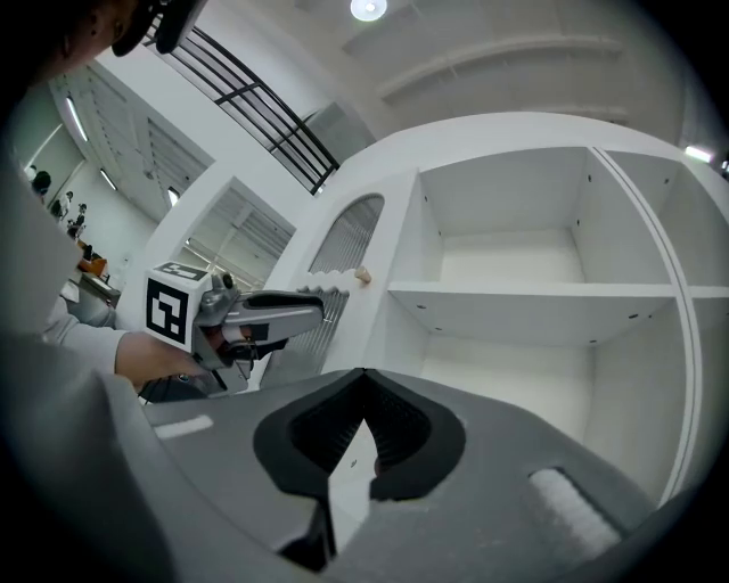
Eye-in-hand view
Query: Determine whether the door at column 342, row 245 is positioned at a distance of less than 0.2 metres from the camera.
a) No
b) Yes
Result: a) No
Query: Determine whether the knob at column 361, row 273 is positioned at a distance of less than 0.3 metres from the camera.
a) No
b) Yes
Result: b) Yes
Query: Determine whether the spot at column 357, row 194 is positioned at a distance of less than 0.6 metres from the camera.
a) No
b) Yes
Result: b) Yes
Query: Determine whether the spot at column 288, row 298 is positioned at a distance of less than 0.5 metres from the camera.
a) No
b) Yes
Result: b) Yes
